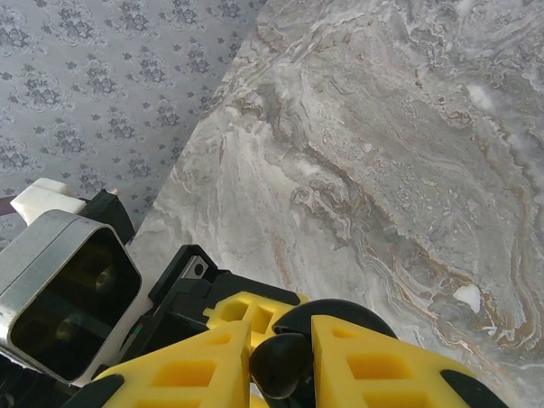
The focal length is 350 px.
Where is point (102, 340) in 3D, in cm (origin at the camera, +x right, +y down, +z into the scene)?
(-6.0, 4.8, 12.5)

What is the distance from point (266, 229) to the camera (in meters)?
0.452

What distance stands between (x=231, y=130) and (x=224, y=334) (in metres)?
0.513

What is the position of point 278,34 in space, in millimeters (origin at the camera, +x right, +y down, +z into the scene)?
(10, -272, 561)

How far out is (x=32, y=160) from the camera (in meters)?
0.580

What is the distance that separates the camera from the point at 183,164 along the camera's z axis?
2.102 feet

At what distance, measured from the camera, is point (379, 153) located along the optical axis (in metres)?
0.371

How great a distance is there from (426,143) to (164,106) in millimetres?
492

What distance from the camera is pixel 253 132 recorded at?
52.8cm

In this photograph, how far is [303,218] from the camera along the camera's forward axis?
16.34 inches

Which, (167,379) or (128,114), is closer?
(167,379)

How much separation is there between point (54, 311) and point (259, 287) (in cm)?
7.6

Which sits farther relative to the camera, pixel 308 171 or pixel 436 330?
pixel 308 171

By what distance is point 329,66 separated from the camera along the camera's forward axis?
0.459 meters

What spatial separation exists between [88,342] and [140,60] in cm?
58.8

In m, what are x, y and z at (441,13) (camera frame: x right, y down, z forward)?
(0.181, -0.204, 0.368)

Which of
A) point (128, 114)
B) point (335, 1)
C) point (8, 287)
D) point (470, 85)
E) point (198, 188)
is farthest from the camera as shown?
point (128, 114)

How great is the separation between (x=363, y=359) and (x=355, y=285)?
0.287m

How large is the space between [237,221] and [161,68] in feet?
1.096

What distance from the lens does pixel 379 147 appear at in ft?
1.224

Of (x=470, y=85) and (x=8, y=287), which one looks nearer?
(x=8, y=287)

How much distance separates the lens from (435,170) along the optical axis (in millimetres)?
325

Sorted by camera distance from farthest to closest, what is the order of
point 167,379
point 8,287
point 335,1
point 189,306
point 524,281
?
point 335,1 > point 524,281 > point 189,306 > point 8,287 > point 167,379
